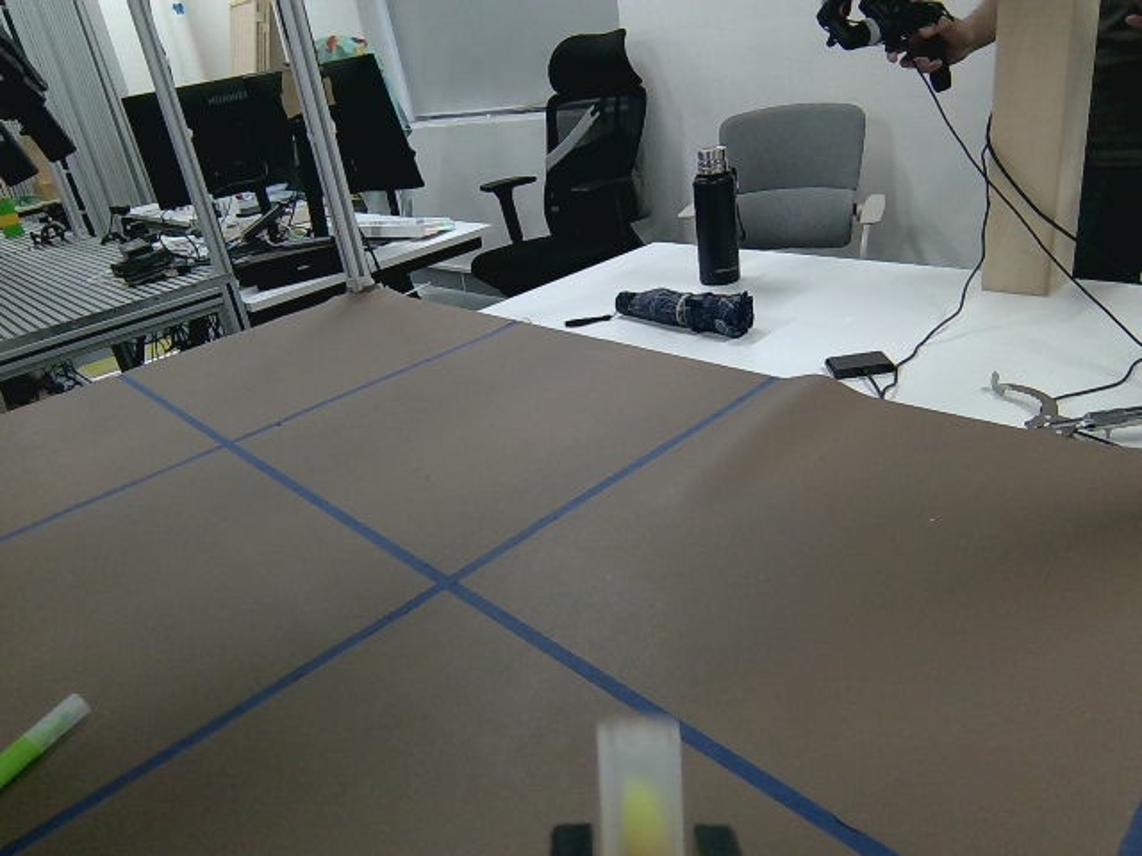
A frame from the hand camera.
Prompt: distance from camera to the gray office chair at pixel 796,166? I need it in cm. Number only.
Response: 256.9

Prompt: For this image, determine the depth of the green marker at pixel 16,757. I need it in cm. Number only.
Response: 46.7

